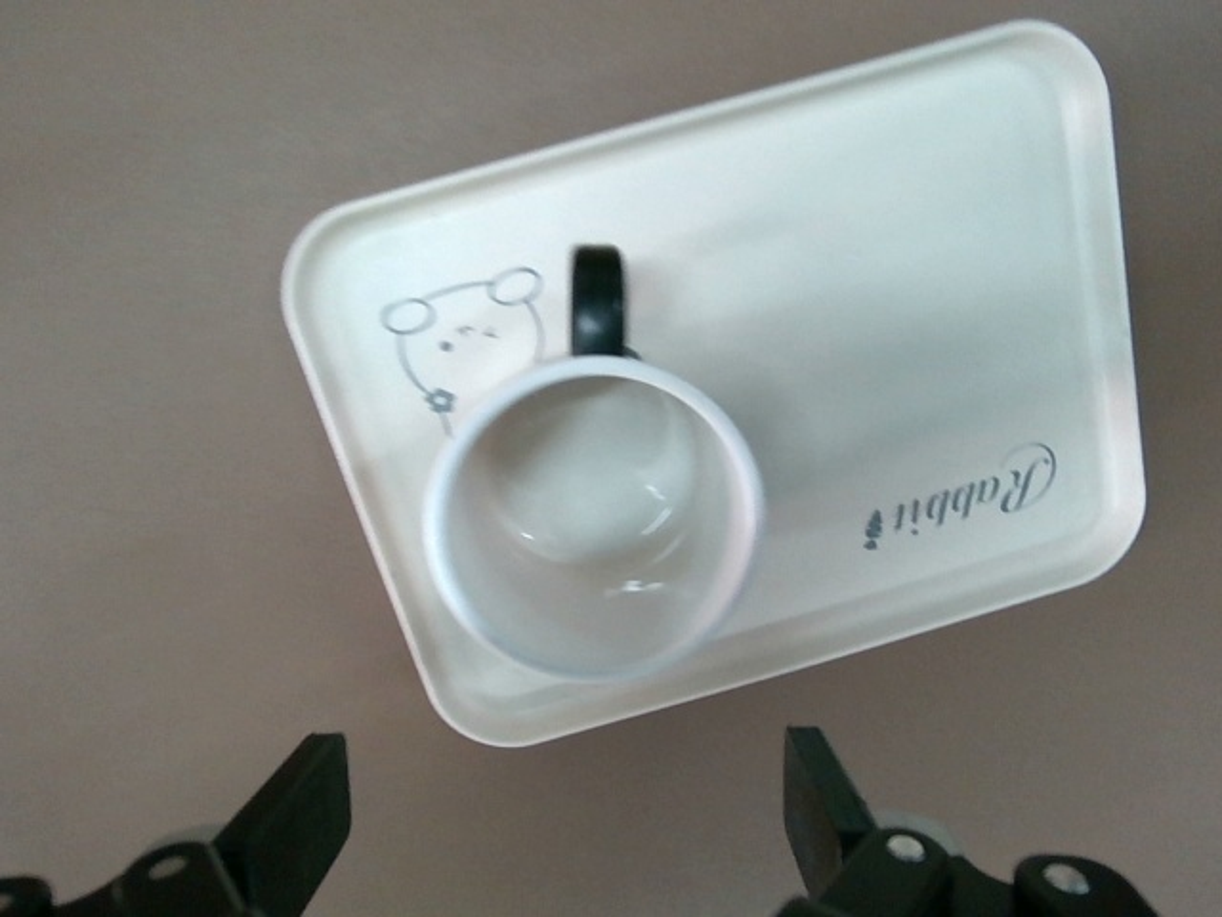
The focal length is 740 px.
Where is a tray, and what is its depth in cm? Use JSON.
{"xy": [917, 287], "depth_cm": 28.6}
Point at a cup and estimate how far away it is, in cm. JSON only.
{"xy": [594, 518], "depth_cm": 29.6}
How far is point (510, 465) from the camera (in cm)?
28.7
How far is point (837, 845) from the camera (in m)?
0.11
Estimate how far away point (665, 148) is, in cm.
26.7
